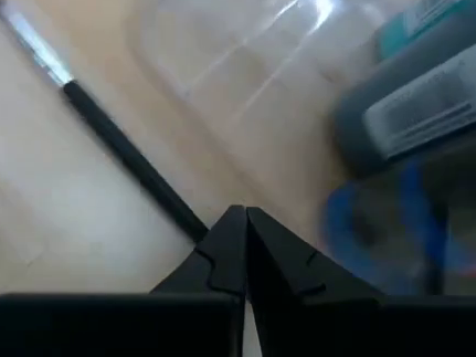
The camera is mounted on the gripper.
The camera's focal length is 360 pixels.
Input: What is the lateral distance, with direction, from the gripper tips to the thin dark-handled brush located at column 102, row 125, in centimeters?
Output: For the thin dark-handled brush located at column 102, row 125: 4.0 cm left.
Input: Tell me whether the thin dark-handled brush located at column 102, row 125 is above or below the gripper axis in the wrist view, and how far. In centimeters, please.
Output: Approximately 3.0 cm up.
